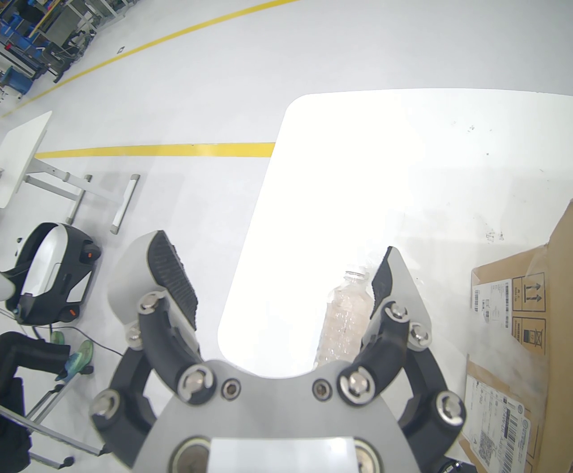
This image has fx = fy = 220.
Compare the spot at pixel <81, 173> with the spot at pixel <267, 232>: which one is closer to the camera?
spot at pixel <267, 232>
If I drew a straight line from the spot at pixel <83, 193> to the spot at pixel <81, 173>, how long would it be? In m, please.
0.280
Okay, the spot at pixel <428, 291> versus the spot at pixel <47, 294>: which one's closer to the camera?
spot at pixel <428, 291>
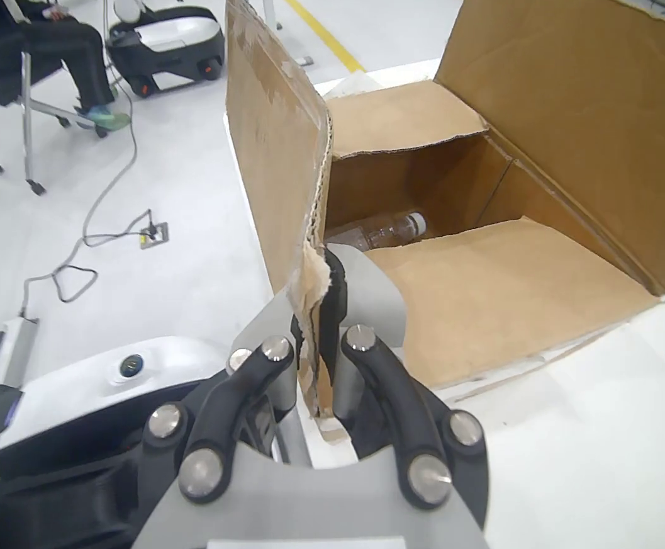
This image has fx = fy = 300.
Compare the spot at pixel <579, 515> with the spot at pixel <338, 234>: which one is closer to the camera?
spot at pixel <579, 515>
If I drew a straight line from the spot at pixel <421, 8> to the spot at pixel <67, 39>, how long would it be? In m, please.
2.456
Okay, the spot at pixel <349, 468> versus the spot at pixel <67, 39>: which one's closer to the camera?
spot at pixel <349, 468>
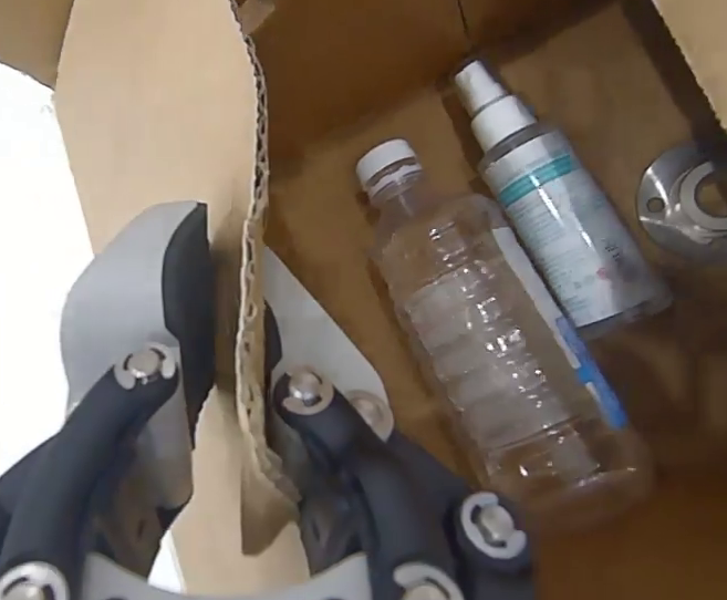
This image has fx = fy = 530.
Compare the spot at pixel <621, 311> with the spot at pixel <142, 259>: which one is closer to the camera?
spot at pixel <142, 259>
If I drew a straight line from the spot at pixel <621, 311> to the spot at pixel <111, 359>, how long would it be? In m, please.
0.237
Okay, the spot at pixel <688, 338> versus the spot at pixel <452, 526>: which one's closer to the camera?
spot at pixel <452, 526>
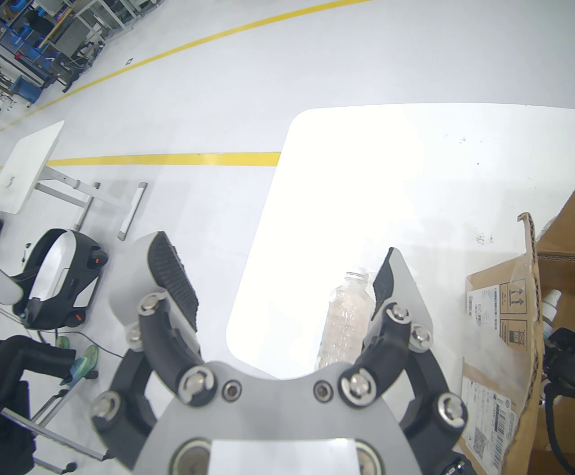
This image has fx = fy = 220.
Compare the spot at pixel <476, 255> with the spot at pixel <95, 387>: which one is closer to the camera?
spot at pixel <476, 255>
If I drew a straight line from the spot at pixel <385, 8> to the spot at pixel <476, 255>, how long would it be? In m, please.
2.056
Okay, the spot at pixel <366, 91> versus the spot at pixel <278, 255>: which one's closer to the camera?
spot at pixel <278, 255>
